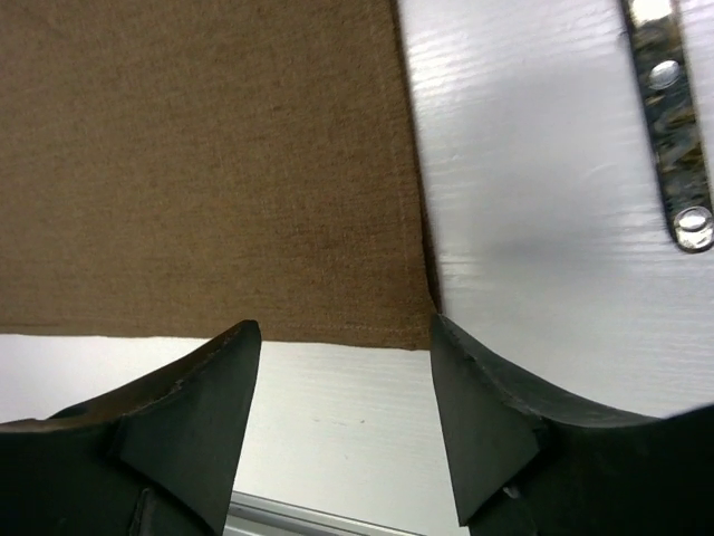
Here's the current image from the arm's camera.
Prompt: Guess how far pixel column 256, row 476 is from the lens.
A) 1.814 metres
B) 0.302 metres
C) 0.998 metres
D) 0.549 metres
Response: B

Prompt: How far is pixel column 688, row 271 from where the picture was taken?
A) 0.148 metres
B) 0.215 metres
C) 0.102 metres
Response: A

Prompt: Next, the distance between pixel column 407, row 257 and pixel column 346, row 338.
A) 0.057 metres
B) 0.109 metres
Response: A

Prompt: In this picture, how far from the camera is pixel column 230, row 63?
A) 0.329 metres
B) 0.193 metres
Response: B

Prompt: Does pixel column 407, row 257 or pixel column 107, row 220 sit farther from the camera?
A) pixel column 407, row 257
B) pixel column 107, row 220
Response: B

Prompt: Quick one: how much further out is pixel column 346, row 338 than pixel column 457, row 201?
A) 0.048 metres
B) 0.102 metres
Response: A

